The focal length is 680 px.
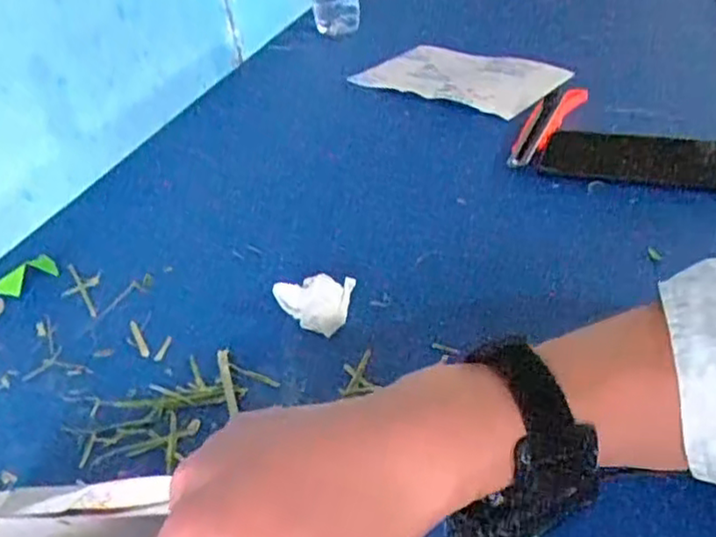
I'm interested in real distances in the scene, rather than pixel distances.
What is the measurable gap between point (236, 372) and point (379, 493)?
21.8cm

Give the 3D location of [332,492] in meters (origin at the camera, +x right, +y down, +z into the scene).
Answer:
(-0.009, 0.079, 0.243)

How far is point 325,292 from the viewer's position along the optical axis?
0.466 metres

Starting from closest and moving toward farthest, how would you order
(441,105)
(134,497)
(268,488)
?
(268,488), (134,497), (441,105)

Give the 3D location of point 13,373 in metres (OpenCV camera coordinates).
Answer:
(-0.231, 0.071, 0.477)

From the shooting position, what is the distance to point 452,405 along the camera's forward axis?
0.267 metres

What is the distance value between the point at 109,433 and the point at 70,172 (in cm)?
160.1

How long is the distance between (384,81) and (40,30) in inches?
47.94

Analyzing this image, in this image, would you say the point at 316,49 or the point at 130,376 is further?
the point at 316,49

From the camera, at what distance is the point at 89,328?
50.8 cm

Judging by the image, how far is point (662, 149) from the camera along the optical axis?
615mm

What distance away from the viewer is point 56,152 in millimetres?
1820

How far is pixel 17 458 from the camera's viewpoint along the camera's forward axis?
1.351 feet

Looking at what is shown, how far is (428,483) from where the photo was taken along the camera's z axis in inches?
9.75

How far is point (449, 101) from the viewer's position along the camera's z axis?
2.478 feet

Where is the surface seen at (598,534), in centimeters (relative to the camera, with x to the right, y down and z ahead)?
(11.1, 12.3, 30.8)

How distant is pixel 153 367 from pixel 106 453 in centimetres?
7.0

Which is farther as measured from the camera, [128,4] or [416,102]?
[128,4]

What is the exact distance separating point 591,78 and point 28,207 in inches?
53.61

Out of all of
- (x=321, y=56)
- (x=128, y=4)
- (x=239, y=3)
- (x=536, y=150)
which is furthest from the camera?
(x=239, y=3)

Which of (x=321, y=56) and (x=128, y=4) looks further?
(x=128, y=4)

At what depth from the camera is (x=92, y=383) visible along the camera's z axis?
45.8 centimetres
